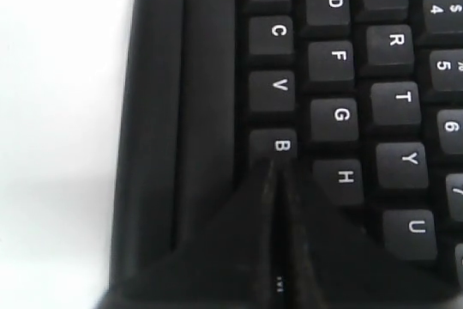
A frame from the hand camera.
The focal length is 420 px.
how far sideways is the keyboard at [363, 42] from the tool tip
2.8 centimetres to the right

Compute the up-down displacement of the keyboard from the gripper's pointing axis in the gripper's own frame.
4.1 centimetres up

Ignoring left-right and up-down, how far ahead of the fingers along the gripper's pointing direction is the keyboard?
3.2 centimetres

